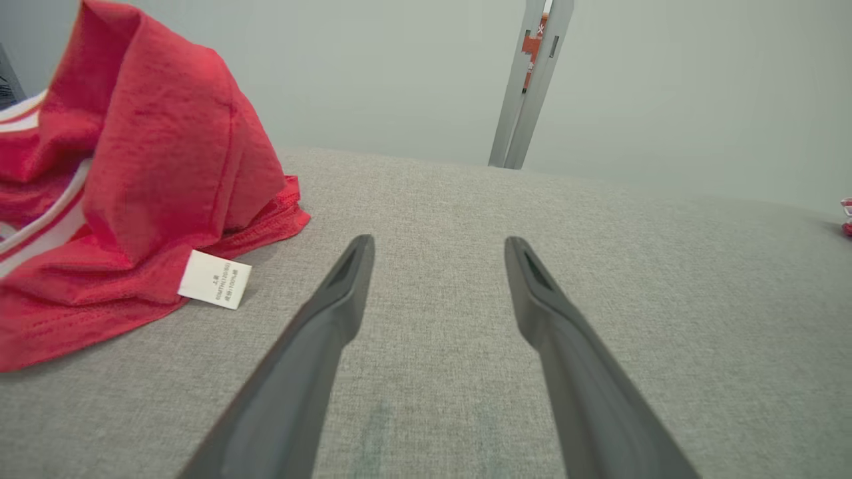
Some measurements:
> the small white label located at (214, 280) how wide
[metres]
About 0.032 m.
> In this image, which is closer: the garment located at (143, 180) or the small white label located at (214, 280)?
Looks like the garment.
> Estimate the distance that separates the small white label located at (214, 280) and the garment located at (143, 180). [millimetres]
Estimated: 62 mm.
